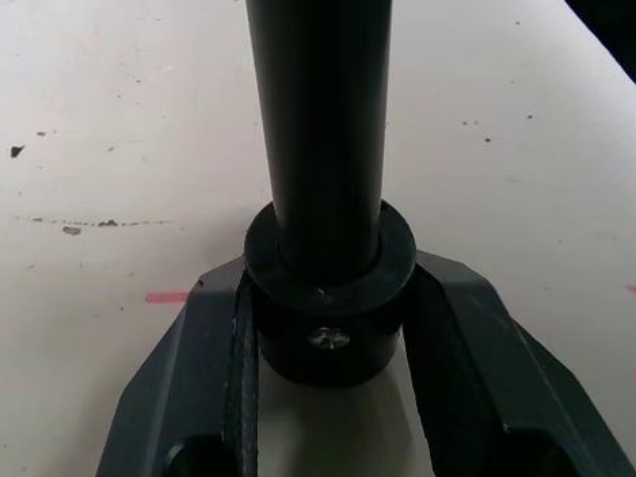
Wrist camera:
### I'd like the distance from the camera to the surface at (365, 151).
Along the camera's viewing axis, the surface at (365, 151) is 6.6 cm out.

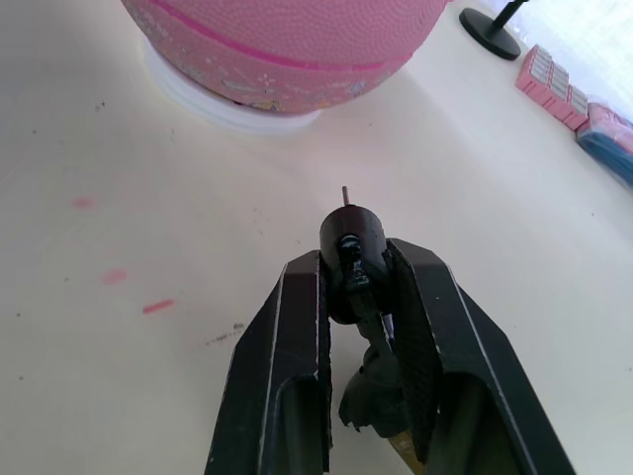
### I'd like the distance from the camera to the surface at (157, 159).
Along the camera's viewing axis, the surface at (157, 159) is 18.1 cm out.

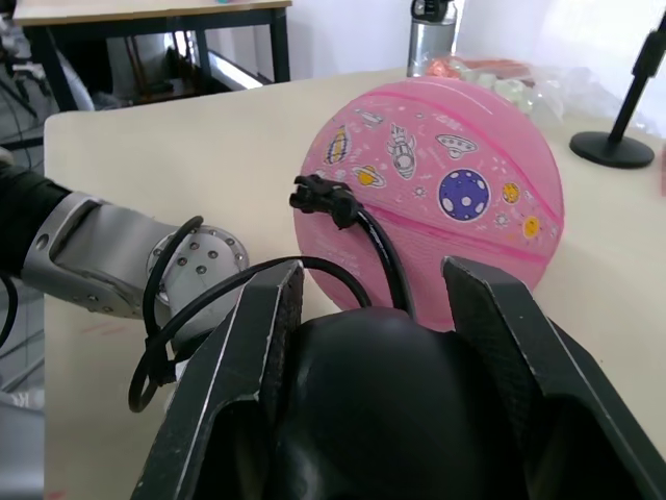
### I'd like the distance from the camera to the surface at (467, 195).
Along the camera's viewing axis, the surface at (467, 195) is 20.8 cm out.

